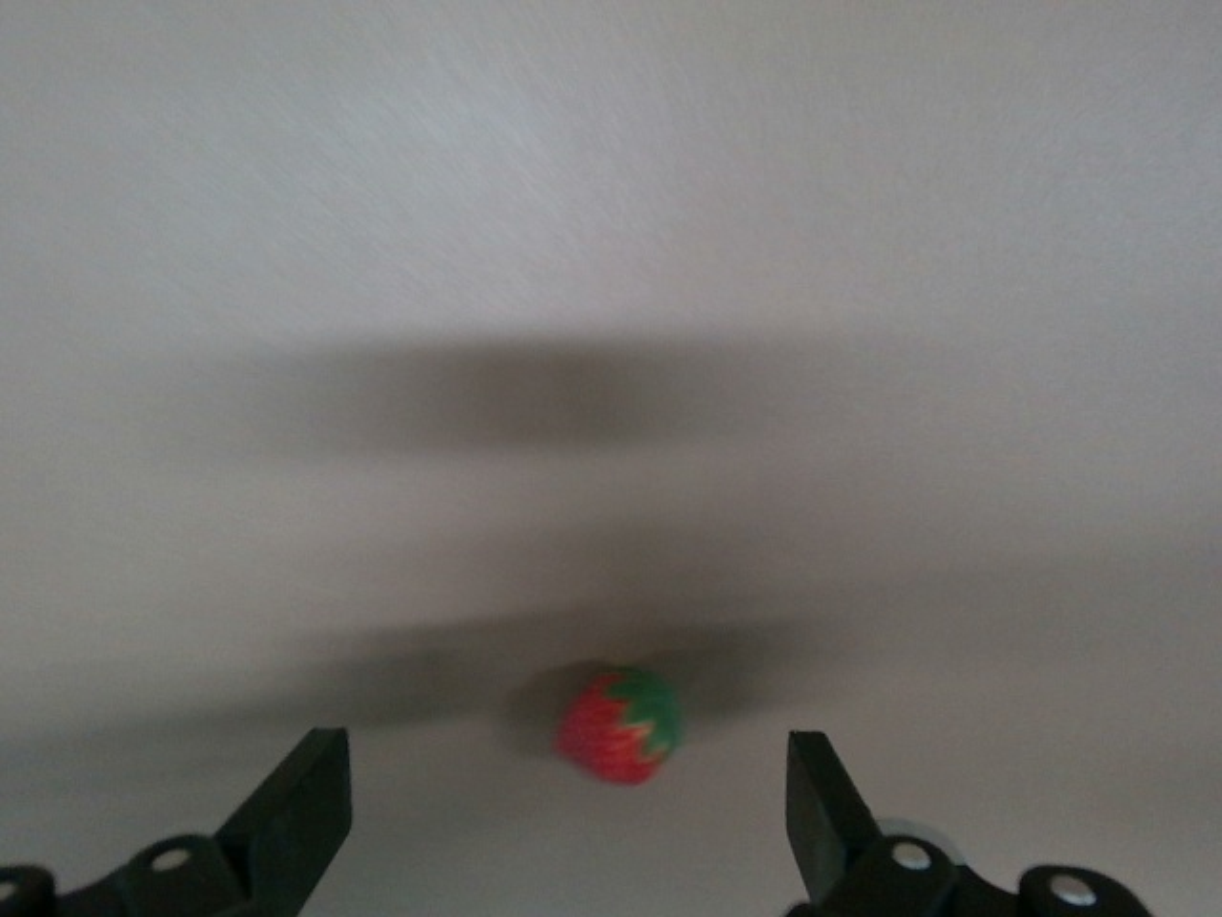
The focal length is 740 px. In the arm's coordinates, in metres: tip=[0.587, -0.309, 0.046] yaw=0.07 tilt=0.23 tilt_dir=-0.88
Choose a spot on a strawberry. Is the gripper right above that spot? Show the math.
Strawberry: at (617, 734)
Where the gripper would land: (555, 632)
Gap right in the image ≈ 0.015 m
Gap up in the image ≈ -0.019 m
Image right, in the arm's axes = (cos(yaw), sin(yaw)) = (cos(0.07), sin(0.07)) = (0.998, 0.070)
Image up, in the arm's axes = (-sin(yaw), cos(yaw)) = (-0.070, 0.998)
Move = gap right × image right + gap up × image up = 0.015 × (0.998, 0.070) + (-0.019) × (-0.070, 0.998) = (0.016, -0.018) m
Goal = tip + move = (0.587, -0.309) + (0.016, -0.018) = (0.603, -0.327) m
Length of the move = √(0.016² + (-0.018)²) = 0.024 m
Lined up (within 0.02 m)? 0.024 ≥ 0.02, so no
